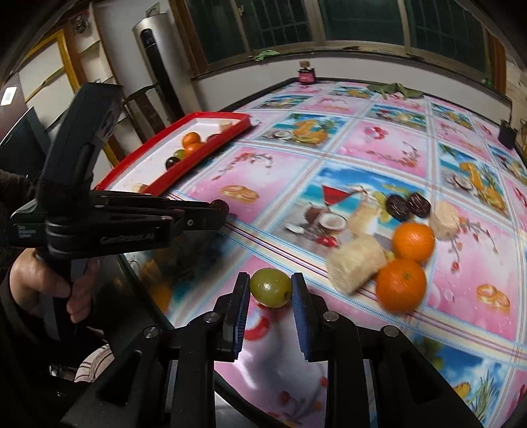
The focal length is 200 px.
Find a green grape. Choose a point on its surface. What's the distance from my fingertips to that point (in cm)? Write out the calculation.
Where the fingertips would meet: at (270, 282), depth ~ 12.9 cm
Green grape: at (271, 287), depth ~ 11.2 cm
Ahead = object depth - fingertip depth = 11.2 - 12.9 = -1.7 cm
Right of the fingertips ~ 0.0 cm
Down from the fingertips ~ -0.2 cm
Distance = sqrt(ahead**2 + right**2 + down**2) = sqrt((-1.7)**2 + 0.0**2 + (-0.2)**2) = 1.7 cm
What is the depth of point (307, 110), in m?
0.37
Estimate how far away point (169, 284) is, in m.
0.17
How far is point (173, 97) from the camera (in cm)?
145.9
